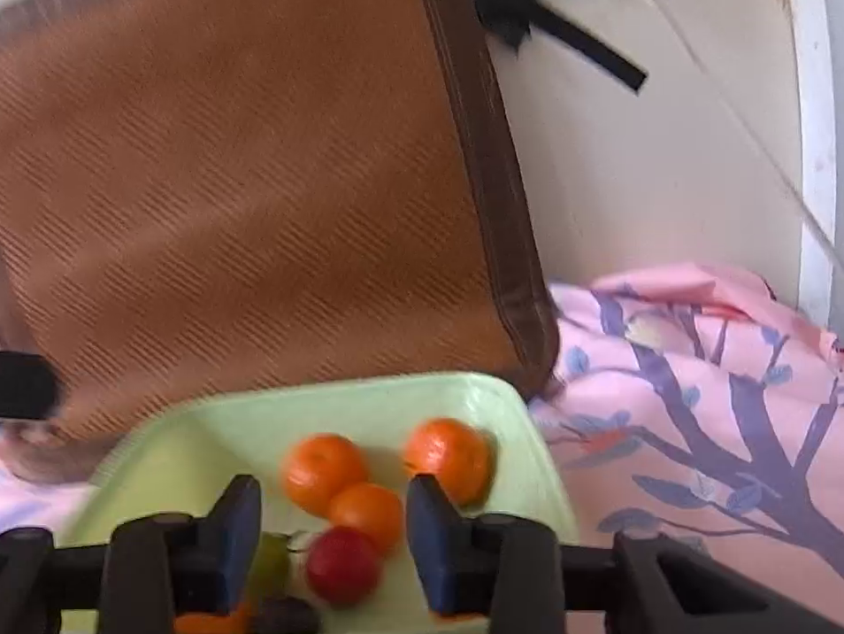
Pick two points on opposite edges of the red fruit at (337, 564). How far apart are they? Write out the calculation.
Physical span ≈ 3.0 cm
Edge pixels: (315, 538), (367, 598)
Apparent span = √((367 - 315)² + (598 - 538)²) = 79 px
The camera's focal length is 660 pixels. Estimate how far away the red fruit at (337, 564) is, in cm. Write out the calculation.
Depth = focal length · physical span / apparent span = 660 · 3.0 / 79 = 25.1 cm
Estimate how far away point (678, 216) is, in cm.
43.4
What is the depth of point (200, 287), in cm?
42.8
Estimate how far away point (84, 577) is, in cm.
8.5
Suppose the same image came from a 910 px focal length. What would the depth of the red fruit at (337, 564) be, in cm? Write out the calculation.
Depth = focal length · physical span / apparent span = 910 · 3.0 / 79 = 34.6 cm
